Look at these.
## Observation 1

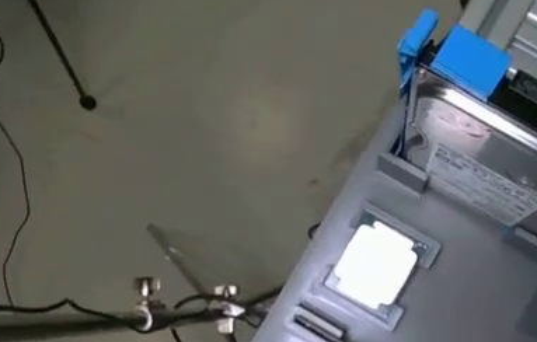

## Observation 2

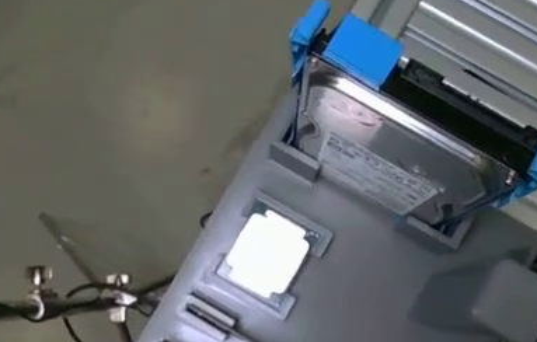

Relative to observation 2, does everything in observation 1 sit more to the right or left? right
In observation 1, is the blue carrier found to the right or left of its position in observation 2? right
